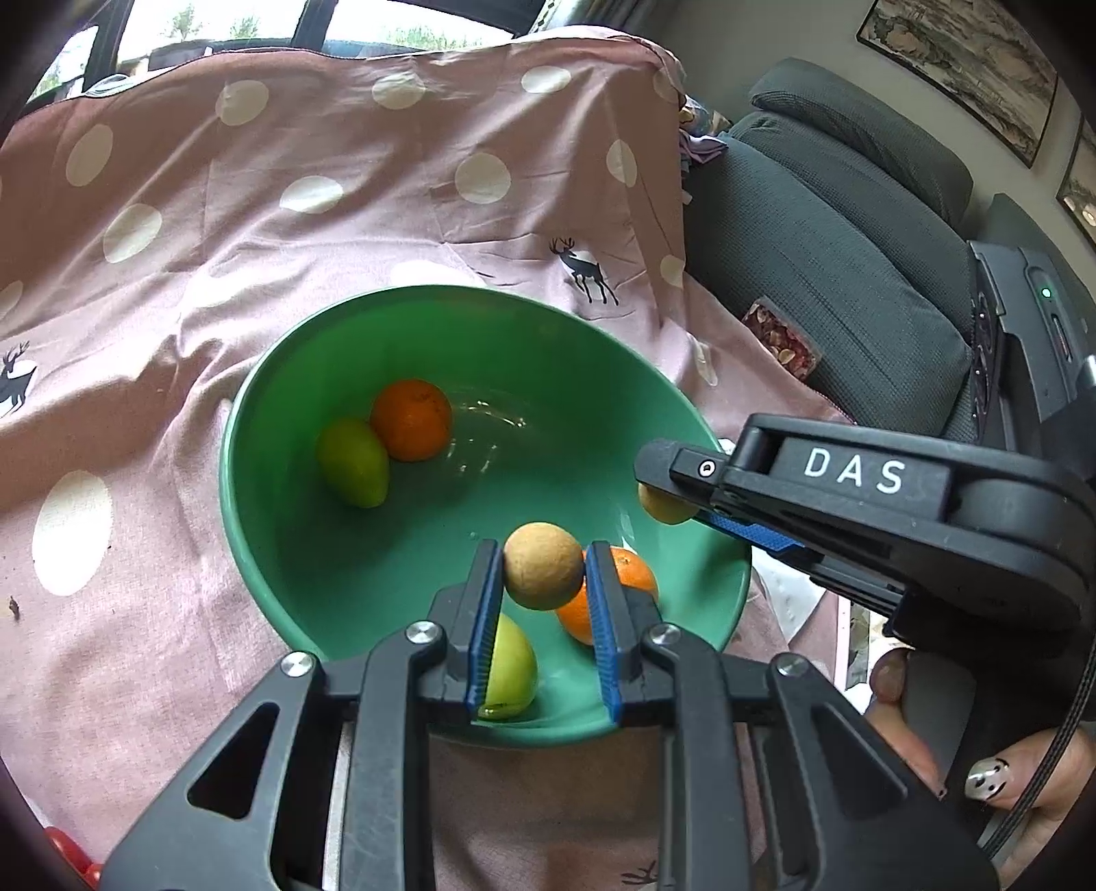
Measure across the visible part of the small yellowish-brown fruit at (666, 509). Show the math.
Actual span ≈ 2.1 cm
Edges: (637, 496), (689, 519)
Apparent span = √((689 - 637)² + (519 - 496)²) = 57 px
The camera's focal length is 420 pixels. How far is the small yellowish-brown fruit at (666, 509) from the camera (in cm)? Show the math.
Distance = focal length · actual span / apparent span = 420 · 2.1 / 57 = 15.5 cm
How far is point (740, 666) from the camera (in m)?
0.071
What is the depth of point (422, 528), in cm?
19.2
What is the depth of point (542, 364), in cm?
23.0
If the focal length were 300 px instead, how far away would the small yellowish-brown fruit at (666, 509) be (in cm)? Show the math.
Distance = focal length · actual span / apparent span = 300 · 2.1 / 57 = 11.1 cm
